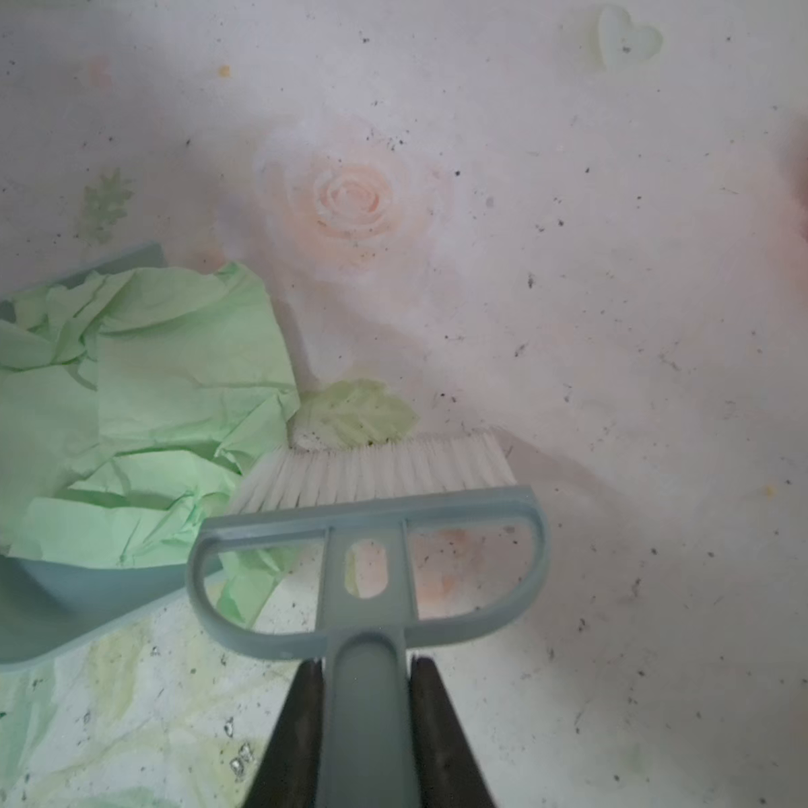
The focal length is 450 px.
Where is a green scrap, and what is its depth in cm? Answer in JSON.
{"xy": [139, 419], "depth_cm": 16.2}
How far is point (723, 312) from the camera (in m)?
0.199
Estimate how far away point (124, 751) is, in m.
0.168
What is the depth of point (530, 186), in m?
0.208
